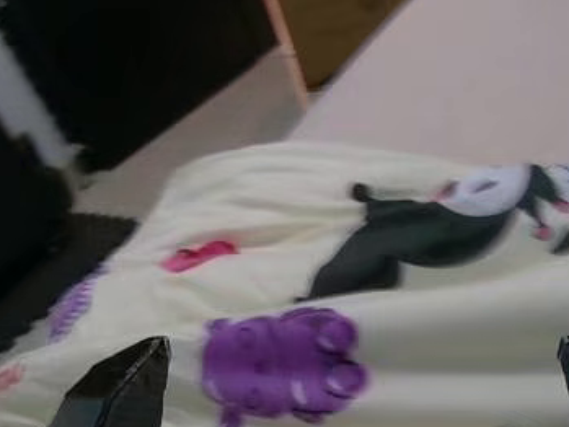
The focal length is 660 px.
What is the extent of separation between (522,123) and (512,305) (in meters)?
0.329

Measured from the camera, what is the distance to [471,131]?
65.1 centimetres

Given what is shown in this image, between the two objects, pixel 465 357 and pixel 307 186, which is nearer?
pixel 465 357

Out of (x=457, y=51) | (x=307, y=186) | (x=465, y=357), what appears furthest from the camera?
(x=457, y=51)

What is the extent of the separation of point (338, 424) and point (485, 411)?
0.085 metres

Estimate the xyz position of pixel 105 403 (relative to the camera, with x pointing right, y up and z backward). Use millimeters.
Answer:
(-23, -24, -83)

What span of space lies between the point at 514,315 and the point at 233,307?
224 mm

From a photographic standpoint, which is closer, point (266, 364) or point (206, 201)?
point (266, 364)

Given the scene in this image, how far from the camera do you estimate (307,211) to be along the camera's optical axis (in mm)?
580

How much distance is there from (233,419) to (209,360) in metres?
0.041

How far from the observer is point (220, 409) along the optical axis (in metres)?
0.413

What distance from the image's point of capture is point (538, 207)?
42.7 centimetres

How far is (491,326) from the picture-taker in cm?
35.9

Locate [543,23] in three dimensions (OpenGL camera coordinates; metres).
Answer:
(0.320, 0.233, -0.821)

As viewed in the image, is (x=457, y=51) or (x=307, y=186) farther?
(x=457, y=51)

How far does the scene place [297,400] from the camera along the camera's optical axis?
1.280 feet

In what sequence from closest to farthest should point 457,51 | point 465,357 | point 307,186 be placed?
point 465,357
point 307,186
point 457,51

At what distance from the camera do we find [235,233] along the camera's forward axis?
1.950 feet

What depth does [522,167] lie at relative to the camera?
45.3 centimetres

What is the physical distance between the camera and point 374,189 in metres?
0.572

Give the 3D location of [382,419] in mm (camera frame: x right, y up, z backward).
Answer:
(57, -120, -371)

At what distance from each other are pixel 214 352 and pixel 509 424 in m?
0.185

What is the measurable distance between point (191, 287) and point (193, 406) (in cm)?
13.9
